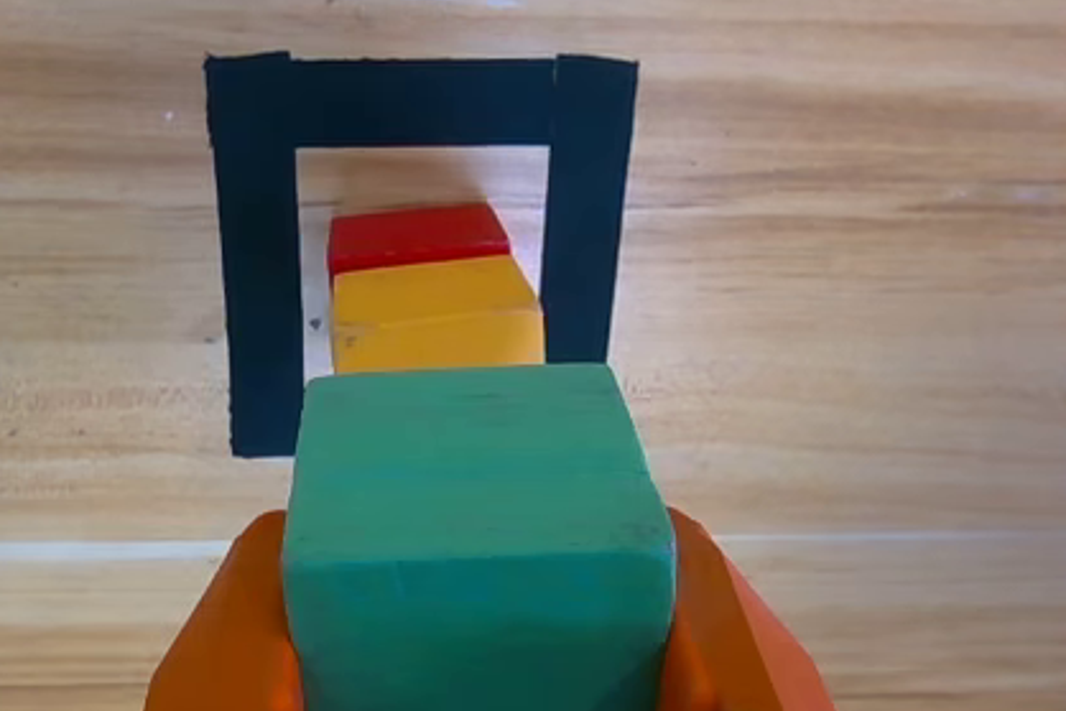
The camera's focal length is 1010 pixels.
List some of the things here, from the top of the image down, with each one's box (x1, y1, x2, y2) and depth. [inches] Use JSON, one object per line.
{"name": "black square tape frame", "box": [207, 54, 638, 456], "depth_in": 9.4}
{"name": "red block", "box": [329, 204, 510, 278], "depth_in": 8.9}
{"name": "yellow block", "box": [332, 255, 546, 375], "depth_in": 7.2}

